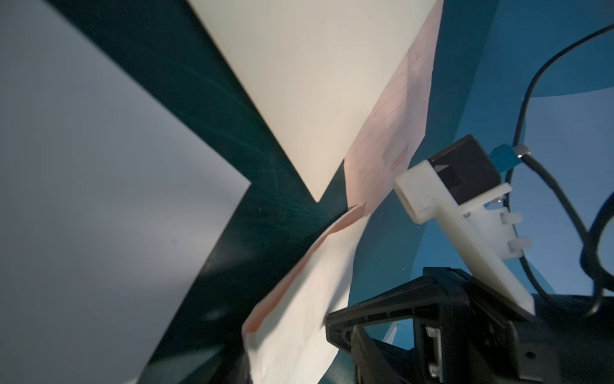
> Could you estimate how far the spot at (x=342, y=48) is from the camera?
7.9 centimeters
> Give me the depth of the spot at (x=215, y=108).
5.3 centimeters
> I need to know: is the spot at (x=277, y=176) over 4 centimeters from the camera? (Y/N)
Y
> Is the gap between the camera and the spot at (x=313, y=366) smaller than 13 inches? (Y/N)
Y
